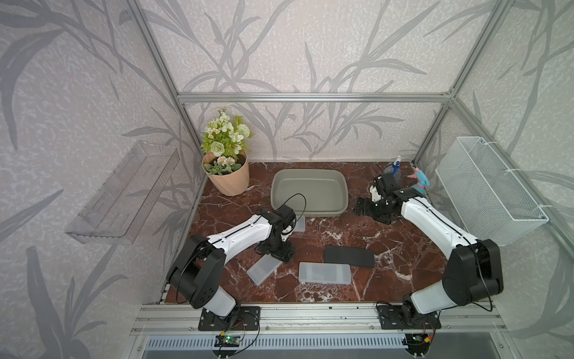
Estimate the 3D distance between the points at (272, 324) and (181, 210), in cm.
64.8
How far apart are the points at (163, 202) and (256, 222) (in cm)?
54.5
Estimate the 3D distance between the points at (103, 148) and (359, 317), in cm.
96.8
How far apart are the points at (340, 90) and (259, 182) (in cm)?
59.2
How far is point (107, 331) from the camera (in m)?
0.652
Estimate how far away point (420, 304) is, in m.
0.624
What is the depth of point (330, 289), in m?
0.815
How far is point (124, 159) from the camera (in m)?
0.700
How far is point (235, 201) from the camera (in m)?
1.068
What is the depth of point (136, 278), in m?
0.760
